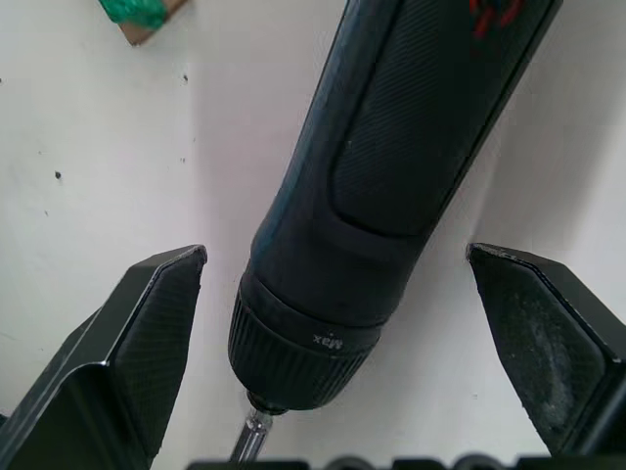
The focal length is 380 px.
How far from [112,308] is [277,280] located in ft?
0.115

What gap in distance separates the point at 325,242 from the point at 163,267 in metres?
0.034

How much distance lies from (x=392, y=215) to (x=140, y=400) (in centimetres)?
5.8

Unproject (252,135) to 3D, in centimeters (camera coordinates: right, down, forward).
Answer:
(-1.7, -2.8, 11.1)

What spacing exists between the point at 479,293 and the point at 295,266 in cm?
4.8

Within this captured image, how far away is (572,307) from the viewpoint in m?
0.065

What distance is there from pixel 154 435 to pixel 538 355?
7.5 cm

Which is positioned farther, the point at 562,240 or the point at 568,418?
the point at 562,240

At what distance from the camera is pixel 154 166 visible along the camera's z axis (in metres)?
0.126

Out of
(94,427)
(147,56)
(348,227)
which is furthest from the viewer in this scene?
(147,56)

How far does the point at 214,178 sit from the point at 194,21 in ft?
0.145

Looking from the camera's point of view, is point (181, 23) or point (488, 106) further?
point (181, 23)

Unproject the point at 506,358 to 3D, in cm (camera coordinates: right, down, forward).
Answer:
(4.4, 2.9, 8.7)

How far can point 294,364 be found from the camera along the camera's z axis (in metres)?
0.093

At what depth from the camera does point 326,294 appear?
0.086 m

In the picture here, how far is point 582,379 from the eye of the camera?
0.062 metres

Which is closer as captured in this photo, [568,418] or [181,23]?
[568,418]

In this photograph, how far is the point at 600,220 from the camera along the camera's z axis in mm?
96

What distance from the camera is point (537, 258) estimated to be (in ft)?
0.269

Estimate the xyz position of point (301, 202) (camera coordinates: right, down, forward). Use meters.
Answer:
(-0.002, -0.006, 0.083)

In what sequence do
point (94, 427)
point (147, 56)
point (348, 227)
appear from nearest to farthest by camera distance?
point (94, 427) → point (348, 227) → point (147, 56)

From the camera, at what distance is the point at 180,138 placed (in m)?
0.120

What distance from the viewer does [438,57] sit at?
0.223 ft
